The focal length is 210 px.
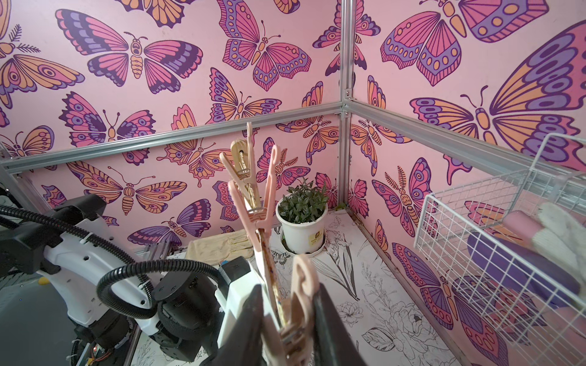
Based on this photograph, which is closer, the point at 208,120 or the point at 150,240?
the point at 208,120

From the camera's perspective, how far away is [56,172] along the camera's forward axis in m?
0.621

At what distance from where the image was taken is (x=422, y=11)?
0.400m

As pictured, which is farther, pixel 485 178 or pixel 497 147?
pixel 485 178

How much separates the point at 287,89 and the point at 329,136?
0.228 m

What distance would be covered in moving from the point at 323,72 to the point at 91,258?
691 millimetres

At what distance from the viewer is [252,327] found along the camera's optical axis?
70 millimetres

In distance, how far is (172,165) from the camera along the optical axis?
68.7 cm

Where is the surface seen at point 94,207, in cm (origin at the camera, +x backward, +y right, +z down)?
(-31.5, -29.5, 4.1)

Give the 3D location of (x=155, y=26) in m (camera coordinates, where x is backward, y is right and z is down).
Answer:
(-0.532, -0.343, -0.369)

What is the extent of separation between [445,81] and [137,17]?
28.19 inches

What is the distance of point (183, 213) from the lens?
0.770m

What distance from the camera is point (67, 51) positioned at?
0.513 meters

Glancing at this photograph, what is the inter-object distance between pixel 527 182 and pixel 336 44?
0.570 meters

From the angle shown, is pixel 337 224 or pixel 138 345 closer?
pixel 138 345

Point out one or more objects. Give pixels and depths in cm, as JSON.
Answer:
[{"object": "end pin", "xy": [299, 304], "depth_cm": 8.5}]

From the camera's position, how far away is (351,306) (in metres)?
0.538

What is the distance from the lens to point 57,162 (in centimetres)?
59.1
